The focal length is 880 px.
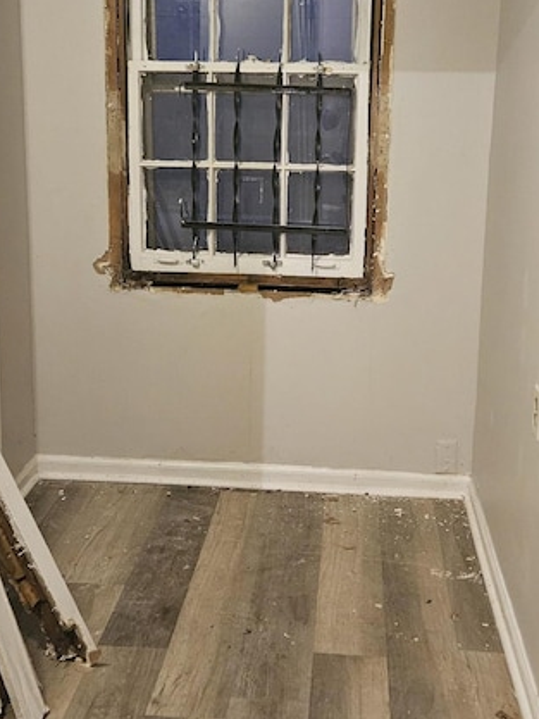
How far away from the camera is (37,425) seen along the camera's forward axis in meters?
3.45

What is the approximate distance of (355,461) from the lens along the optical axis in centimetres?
336

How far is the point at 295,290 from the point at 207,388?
51 cm

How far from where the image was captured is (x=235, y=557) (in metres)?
2.93

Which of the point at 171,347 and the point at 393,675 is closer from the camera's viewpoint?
the point at 393,675

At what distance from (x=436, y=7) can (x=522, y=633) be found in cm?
195

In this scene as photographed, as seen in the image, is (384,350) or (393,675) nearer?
(393,675)

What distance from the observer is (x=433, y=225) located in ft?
10.1

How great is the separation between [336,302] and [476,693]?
1.38 meters

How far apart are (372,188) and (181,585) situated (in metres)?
1.46

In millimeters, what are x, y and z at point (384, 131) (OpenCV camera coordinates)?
(401, -791, 2993)

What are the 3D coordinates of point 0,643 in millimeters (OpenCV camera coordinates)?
(-634, 664, 2161)

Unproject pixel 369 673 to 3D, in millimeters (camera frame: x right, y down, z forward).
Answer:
(260, 805, 2380)

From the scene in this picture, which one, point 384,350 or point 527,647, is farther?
point 384,350

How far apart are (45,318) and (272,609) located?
4.61 feet

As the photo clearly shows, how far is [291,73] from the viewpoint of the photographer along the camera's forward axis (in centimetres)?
300

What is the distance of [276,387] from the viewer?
330cm

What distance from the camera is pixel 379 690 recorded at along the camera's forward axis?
7.61 ft

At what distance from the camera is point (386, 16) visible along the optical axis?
2879mm

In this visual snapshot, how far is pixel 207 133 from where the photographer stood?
311cm

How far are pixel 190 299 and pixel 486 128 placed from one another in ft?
3.99
